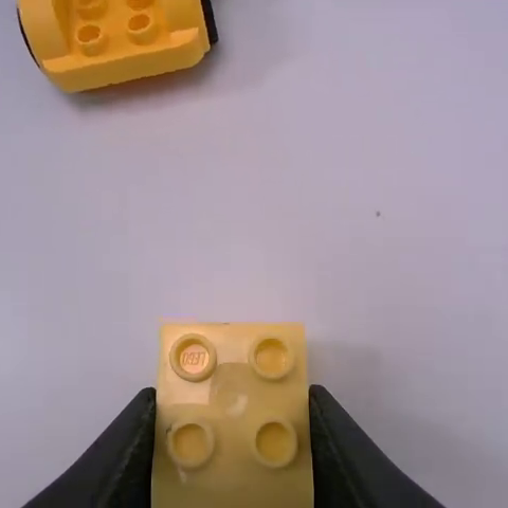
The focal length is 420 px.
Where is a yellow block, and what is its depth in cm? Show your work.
Position in the image: (232, 418)
Endpoints: (157, 415), (308, 415)
Size in the image = 308 − 157 = 151 px
Actual size ≈ 3.1 cm
Distance = focal length × actual size / size in the image = 420 × 3.1 / 151 = 8.6 cm
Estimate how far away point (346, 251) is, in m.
0.12
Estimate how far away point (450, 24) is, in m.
0.14
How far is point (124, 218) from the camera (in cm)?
12.9
